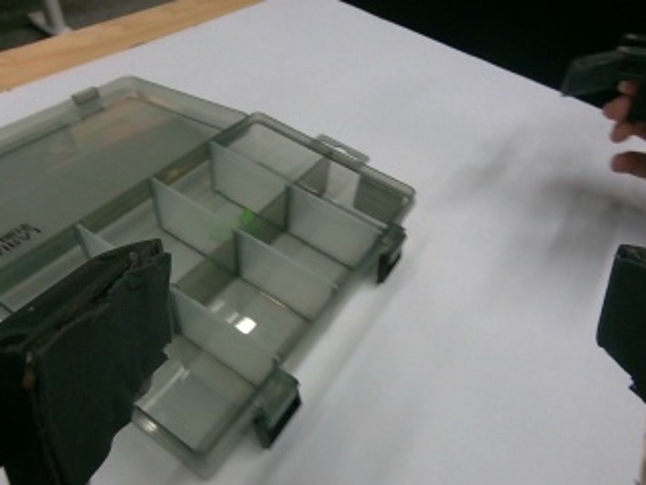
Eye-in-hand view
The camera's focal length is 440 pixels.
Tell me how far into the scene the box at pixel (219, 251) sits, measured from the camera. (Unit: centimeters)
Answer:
It's about 23.4 cm away.
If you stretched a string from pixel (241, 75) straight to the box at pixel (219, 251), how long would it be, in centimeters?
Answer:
My estimate is 25.3 cm.
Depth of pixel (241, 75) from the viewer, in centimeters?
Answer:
That's 42.4 cm.
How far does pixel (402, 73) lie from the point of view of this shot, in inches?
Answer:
The depth is 18.5 in.
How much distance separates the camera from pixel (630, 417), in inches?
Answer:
It's about 9.3 in away.
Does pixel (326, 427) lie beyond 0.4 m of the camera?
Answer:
No.
